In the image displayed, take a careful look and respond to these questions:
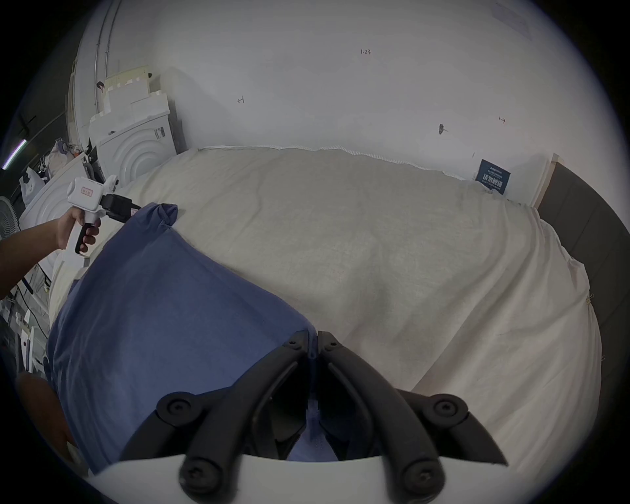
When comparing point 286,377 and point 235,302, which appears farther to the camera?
point 235,302

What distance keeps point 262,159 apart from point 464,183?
750 mm

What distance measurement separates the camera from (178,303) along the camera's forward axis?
0.598 feet

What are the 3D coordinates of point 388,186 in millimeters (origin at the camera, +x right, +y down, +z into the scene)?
(179, -162, 419)

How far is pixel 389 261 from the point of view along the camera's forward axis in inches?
9.40

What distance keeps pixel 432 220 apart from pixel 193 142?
4.919 ft

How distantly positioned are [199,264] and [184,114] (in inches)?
55.28

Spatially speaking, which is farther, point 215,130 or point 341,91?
point 215,130

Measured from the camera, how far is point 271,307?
0.589 ft

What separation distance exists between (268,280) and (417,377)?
0.640ft

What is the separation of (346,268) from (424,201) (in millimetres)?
289

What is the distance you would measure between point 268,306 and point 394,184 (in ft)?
1.383

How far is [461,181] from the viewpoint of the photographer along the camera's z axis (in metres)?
0.538

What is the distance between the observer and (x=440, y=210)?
1.127 feet

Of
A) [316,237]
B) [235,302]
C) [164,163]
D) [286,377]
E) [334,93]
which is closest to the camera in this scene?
[286,377]

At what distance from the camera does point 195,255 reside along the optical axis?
237mm

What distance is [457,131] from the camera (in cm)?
50.0

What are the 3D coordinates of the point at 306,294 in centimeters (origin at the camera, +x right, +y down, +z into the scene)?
(-0.9, 4.7, 20.6)

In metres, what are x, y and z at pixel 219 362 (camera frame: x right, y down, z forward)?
(-0.091, 0.104, 0.141)

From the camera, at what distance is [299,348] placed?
3.20 inches

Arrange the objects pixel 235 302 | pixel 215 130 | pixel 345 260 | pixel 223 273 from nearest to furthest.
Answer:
1. pixel 235 302
2. pixel 223 273
3. pixel 345 260
4. pixel 215 130

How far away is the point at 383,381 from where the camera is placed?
5.7cm

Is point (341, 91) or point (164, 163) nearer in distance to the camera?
point (341, 91)
